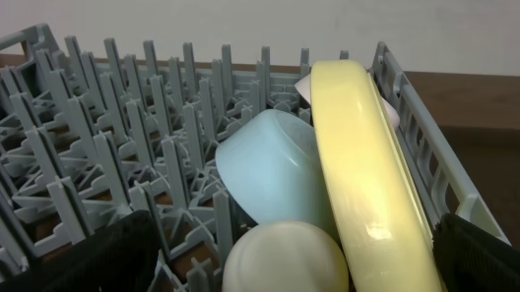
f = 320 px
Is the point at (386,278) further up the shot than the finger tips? no
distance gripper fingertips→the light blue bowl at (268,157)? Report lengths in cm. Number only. 10.7
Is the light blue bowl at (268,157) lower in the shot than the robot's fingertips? no
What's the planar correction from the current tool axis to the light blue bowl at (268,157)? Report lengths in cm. left 1.7 / down 4.0
